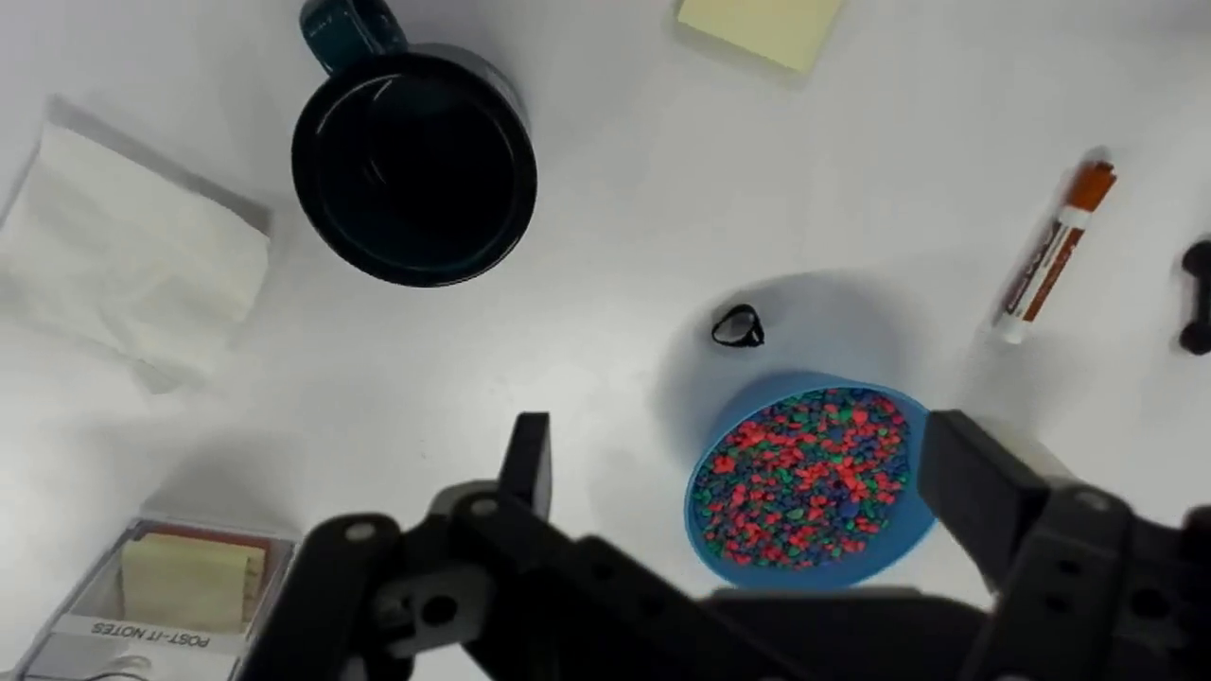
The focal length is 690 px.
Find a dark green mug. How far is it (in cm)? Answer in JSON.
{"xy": [416, 171], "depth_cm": 38.3}
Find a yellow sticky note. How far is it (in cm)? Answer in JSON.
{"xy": [763, 29], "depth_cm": 36.5}
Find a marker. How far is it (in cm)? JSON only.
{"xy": [1052, 256], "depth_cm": 44.2}
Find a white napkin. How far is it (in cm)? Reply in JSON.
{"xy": [132, 256], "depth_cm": 40.4}
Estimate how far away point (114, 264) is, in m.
0.407
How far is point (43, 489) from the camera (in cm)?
48.4
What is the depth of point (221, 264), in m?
0.408
